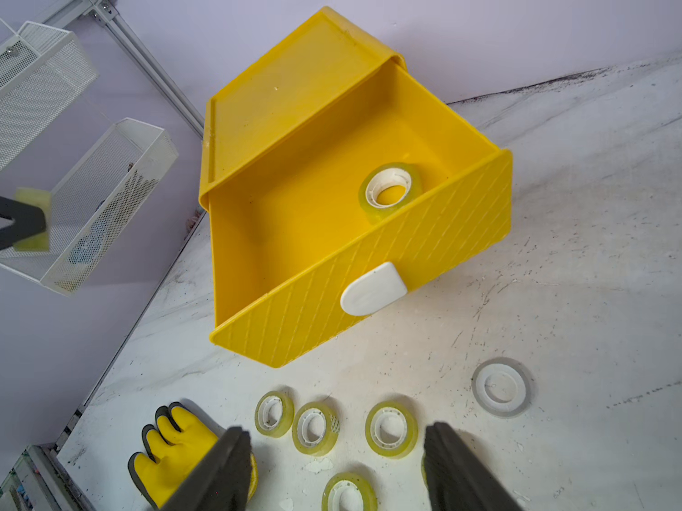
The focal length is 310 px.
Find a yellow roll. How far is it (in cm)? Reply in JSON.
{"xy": [392, 175], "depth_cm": 23.7}
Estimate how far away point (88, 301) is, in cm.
63.0
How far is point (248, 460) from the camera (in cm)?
9.1
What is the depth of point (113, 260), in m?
0.664
